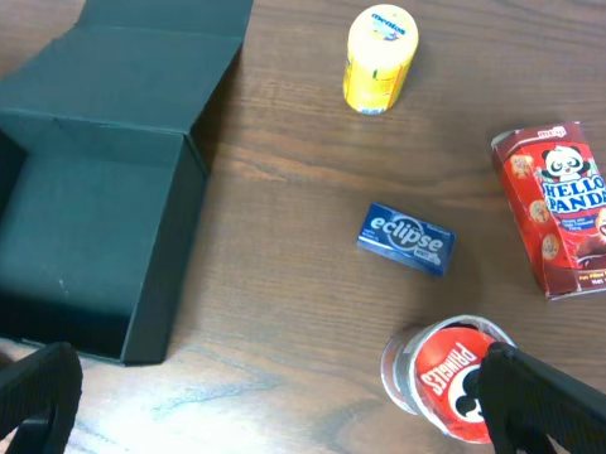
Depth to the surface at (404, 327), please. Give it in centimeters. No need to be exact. Roughly 36 centimetres from the viewpoint.
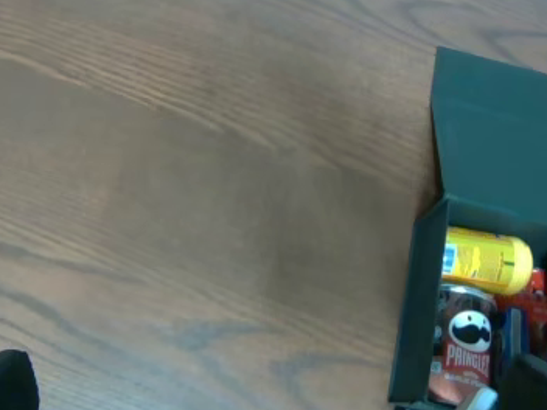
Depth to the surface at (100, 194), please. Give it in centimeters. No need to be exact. Roughly 52 centimetres from the viewpoint.
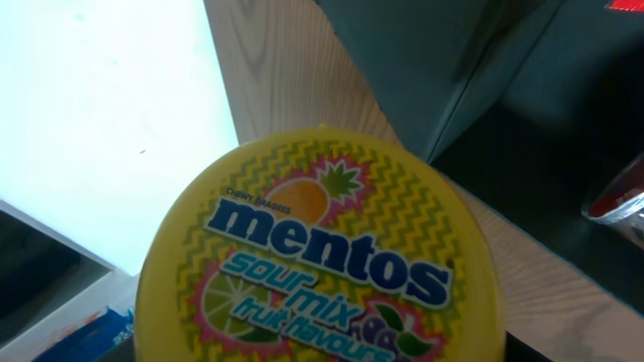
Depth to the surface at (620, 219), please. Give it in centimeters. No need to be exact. Roughly 13 centimetres from the viewpoint.
